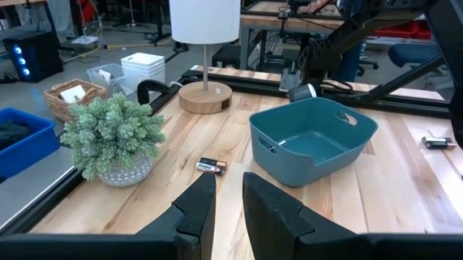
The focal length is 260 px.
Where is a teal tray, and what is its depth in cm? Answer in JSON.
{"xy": [312, 134], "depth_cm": 55.6}
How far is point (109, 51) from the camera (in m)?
4.053
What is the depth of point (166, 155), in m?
0.509
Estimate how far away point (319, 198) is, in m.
0.410
